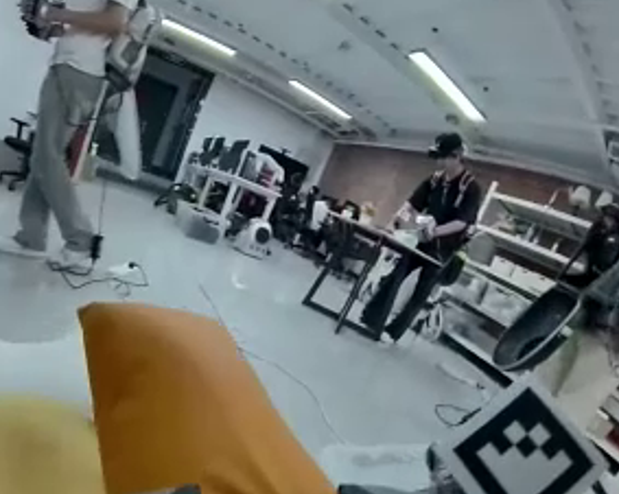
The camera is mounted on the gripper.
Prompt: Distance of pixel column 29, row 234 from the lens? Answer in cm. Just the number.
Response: 136.0

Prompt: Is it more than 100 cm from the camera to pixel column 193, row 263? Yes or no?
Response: Yes.

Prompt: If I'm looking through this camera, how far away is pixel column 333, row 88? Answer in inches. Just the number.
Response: 221.2

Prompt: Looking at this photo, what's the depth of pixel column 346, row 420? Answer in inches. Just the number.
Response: 46.3

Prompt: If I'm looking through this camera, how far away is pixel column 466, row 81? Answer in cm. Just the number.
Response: 375.3

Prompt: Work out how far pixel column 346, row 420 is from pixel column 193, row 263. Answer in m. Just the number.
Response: 1.714

